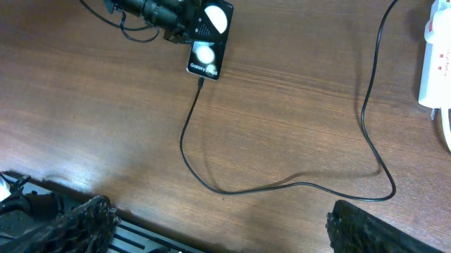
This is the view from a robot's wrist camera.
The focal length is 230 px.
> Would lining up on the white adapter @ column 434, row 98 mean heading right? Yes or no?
yes
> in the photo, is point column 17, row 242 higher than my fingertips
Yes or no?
no
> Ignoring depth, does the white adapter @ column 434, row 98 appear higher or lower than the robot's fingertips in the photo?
higher
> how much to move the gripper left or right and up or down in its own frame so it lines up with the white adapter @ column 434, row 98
right 337 mm, down 40 mm
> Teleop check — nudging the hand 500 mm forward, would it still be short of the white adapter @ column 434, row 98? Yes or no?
no
